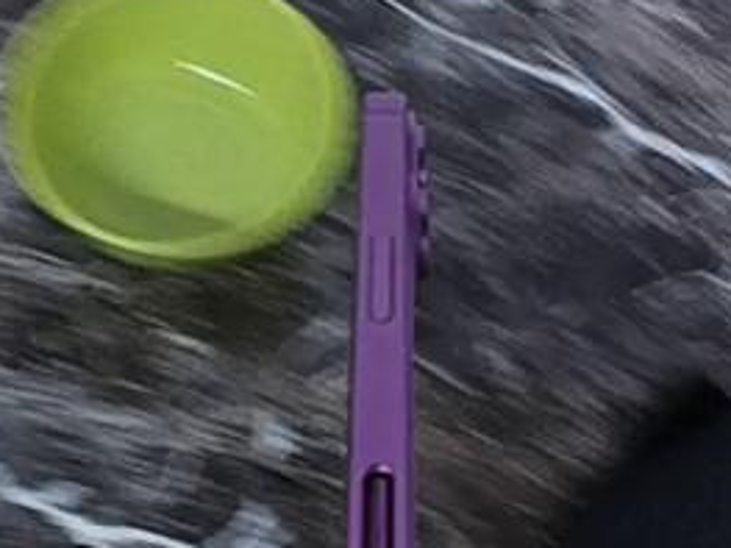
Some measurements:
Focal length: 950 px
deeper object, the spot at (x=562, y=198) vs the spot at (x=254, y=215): The spot at (x=562, y=198).
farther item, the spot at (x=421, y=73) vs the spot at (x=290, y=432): The spot at (x=421, y=73).
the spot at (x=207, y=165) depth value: 0.343m.
